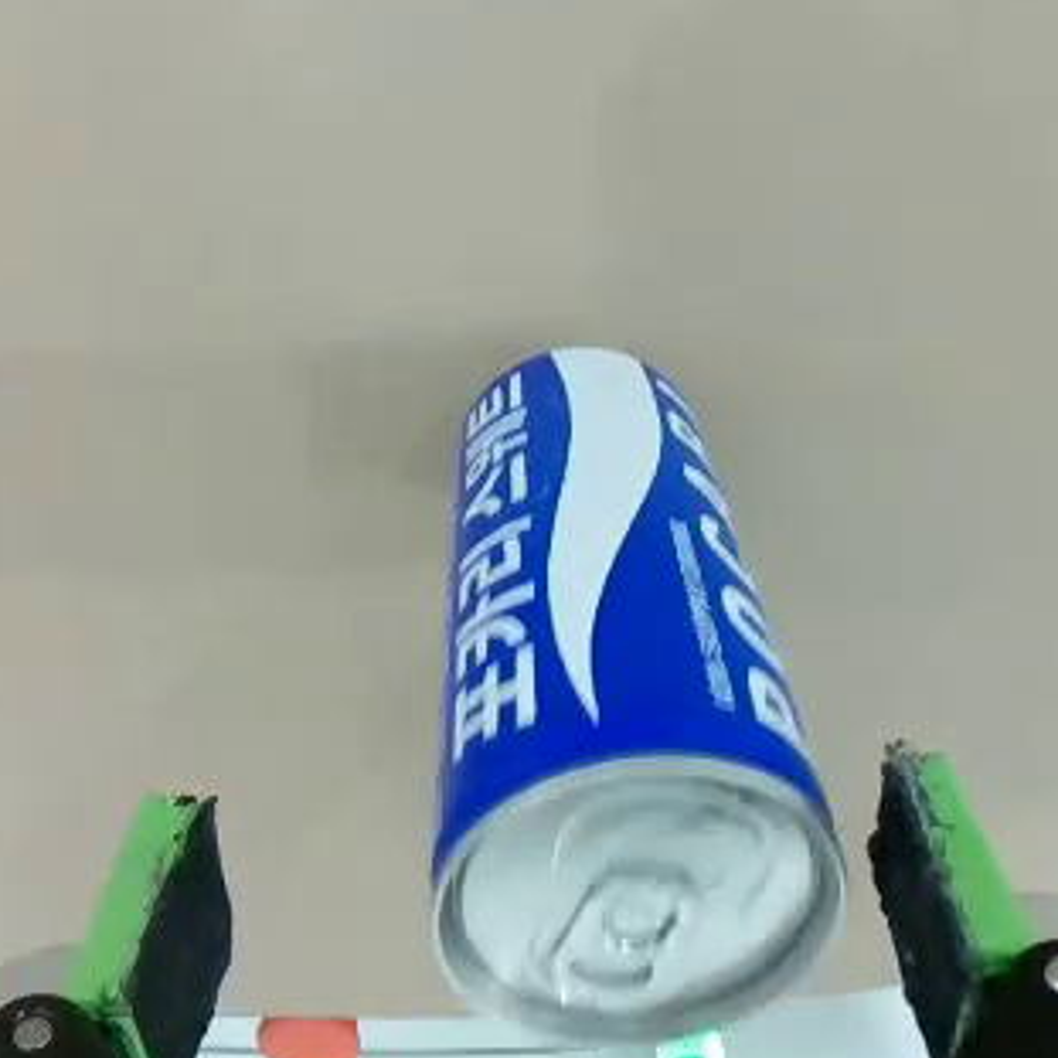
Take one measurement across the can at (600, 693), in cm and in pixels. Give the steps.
Real span ≈ 4.7 cm
Edges: (443, 693), (790, 693)
Span in the image = 790 - 443 = 347 px
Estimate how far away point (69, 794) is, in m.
0.293
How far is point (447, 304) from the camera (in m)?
0.244
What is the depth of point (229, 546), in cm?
26.4
